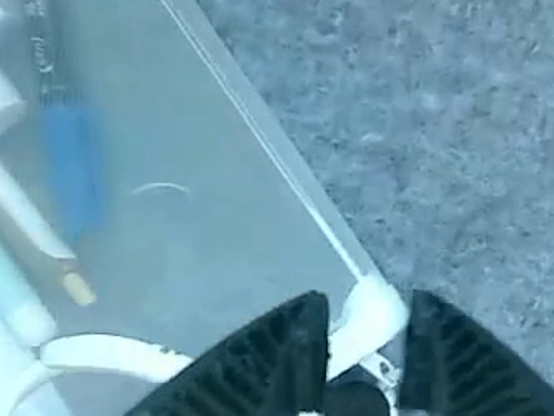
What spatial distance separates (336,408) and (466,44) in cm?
11.8

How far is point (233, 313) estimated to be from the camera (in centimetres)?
24.9

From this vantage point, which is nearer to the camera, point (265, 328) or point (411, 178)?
point (265, 328)

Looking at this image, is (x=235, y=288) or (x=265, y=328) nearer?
(x=265, y=328)

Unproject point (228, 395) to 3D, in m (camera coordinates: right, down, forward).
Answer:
(-0.006, 0.025, 0.104)

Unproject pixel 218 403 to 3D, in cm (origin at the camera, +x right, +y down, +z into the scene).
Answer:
(-0.7, 2.6, 10.2)

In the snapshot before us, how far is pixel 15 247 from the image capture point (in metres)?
0.263

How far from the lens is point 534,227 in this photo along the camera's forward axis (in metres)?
0.225

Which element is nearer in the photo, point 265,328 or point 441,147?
point 265,328

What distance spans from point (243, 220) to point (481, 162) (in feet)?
0.256

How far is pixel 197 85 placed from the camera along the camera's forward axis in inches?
9.58

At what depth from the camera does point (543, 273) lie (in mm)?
226

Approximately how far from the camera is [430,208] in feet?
0.759

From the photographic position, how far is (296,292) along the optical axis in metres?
0.243

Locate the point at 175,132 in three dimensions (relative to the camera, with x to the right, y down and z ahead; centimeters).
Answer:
(-3.2, -2.4, 24.7)

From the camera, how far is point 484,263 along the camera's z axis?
0.229m

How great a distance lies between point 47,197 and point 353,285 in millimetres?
105

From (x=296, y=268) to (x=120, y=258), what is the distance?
0.058m

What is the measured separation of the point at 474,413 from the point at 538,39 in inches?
6.07

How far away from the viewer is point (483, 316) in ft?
0.754

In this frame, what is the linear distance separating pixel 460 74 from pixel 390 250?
0.195 feet
